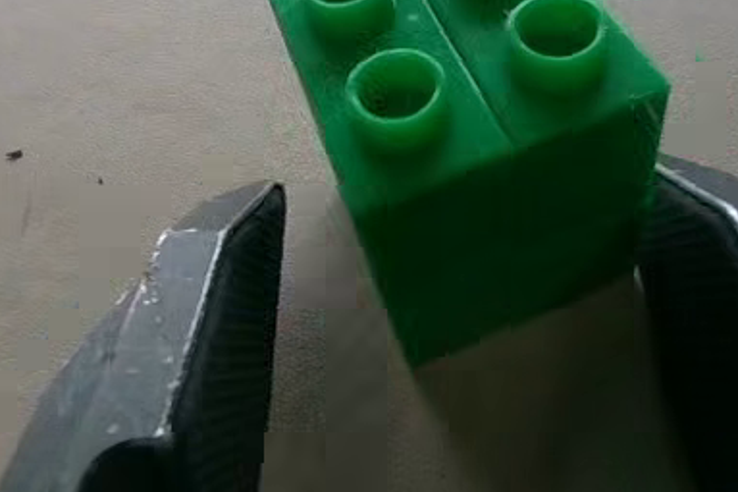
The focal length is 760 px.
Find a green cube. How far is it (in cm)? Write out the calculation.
Position in the image: (474, 116)
Opposite edges: (335, 174), (646, 54)
Span in the image = sqrt((646 - 335)**2 + (174 - 54)**2) = 333 px
Actual span ~ 3.4 cm
Depth = focal length * actual span / span in the image = 760 * 3.4 / 333 = 7.8 cm
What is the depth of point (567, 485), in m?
0.084
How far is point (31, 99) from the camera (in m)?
0.143
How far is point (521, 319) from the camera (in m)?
0.097
